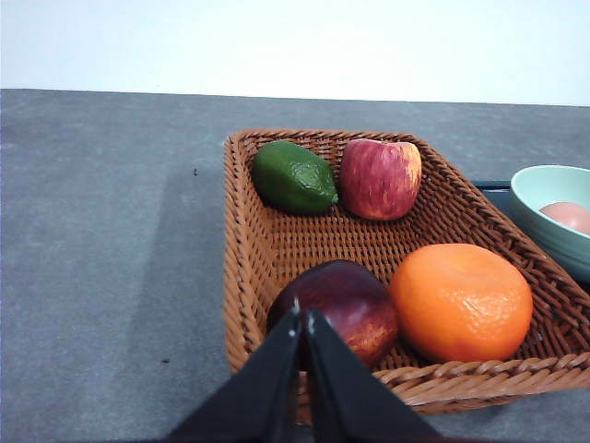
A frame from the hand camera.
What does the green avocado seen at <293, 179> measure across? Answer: ~0.057 meters
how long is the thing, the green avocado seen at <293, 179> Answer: ~0.081 meters
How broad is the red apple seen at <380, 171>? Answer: ~0.067 meters
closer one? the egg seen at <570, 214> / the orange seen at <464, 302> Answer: the orange
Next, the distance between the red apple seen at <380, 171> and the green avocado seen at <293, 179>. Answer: ~0.071 meters
